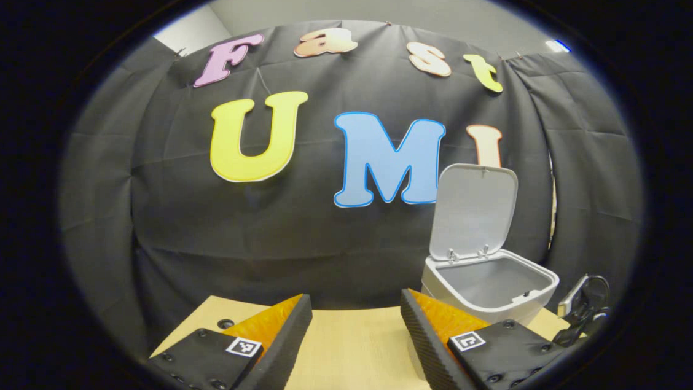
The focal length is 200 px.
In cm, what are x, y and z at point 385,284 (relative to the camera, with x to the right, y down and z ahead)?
(13.9, 35.9, 61.9)

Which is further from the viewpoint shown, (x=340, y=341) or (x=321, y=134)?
(x=321, y=134)

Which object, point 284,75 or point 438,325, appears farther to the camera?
point 284,75

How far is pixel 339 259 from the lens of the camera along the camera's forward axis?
602 mm

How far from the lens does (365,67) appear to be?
0.601m

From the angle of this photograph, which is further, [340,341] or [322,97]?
[322,97]

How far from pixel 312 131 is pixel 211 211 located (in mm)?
455

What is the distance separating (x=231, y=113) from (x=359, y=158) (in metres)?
0.494

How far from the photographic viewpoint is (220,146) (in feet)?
1.809

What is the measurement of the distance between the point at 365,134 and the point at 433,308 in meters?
0.582

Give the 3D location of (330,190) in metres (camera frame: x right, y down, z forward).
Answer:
(-0.048, -0.017, 0.598)

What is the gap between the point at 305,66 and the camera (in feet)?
1.926

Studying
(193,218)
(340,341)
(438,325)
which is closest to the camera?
(438,325)

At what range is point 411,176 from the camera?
0.615 metres

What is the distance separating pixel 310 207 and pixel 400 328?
500 millimetres

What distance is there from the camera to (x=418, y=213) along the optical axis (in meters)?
0.630

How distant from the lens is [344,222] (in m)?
0.603

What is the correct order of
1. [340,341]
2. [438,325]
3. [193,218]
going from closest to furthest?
[438,325] < [340,341] < [193,218]

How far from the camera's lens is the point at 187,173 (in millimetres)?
533

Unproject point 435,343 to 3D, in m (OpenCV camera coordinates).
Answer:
(0.040, 0.075, 0.056)

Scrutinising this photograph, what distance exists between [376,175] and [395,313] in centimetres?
50.5

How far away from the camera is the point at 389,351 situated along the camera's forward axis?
1.083ft

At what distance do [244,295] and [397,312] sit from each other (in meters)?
0.558
